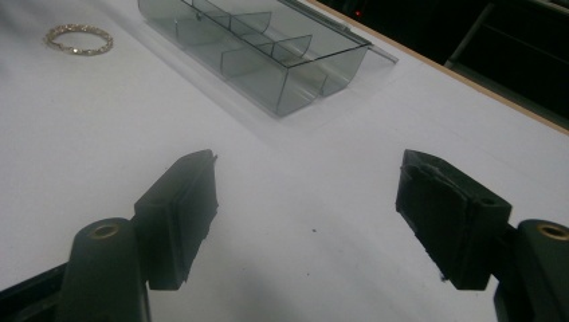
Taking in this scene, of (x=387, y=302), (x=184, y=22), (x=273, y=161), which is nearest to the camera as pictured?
(x=387, y=302)

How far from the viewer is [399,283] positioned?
148mm

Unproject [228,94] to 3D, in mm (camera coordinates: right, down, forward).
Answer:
(-44, -52, 230)

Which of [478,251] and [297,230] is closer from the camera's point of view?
[478,251]

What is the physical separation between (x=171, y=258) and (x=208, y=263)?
68 millimetres

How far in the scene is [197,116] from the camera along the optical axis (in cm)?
20.2

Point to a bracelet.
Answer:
[79,39]

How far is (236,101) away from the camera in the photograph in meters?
0.226

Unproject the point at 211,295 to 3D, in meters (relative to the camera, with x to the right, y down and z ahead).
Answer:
(-0.030, 0.057, 0.122)

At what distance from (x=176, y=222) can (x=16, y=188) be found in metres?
0.118

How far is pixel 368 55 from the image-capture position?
37.1 centimetres

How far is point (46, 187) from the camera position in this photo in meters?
0.137

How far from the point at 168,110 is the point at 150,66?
0.195ft

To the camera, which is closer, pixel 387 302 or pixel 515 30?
pixel 387 302

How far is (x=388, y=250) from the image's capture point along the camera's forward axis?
0.161 m

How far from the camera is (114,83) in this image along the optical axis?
0.671 ft

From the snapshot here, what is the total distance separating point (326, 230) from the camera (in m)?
0.160

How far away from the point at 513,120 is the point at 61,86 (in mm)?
440
